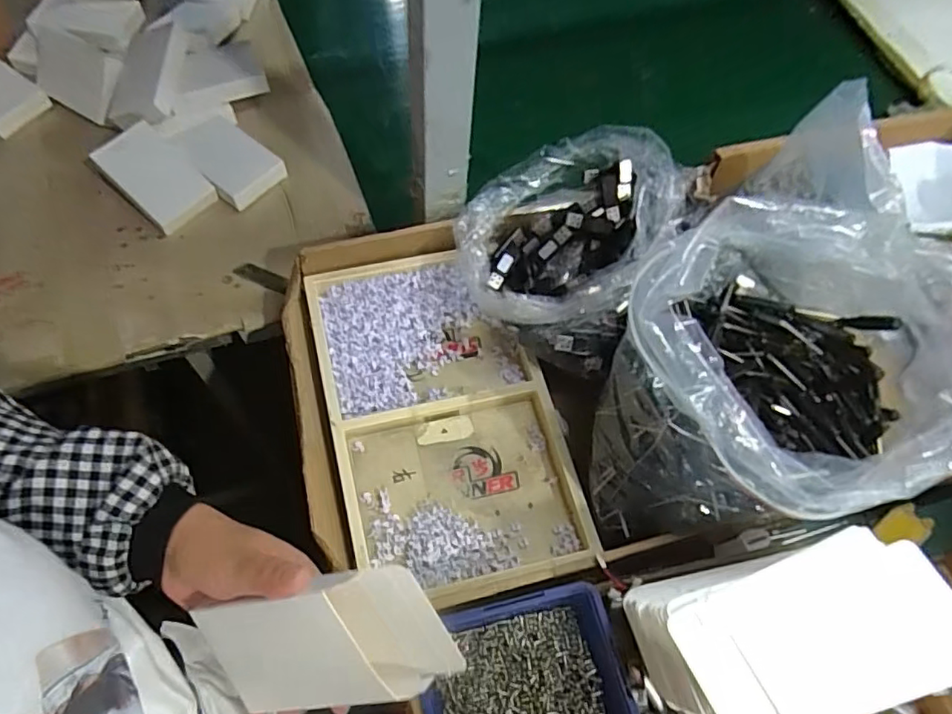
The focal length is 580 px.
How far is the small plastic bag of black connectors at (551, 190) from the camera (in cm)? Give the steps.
Edges: (454, 226), (675, 226)
Physical span ≈ 20.1 cm
Span in pixels = 675 - 454 = 221 px
Depth = focal length × physical span / span in pixels = 580 × 20.1 / 221 = 52.8 cm
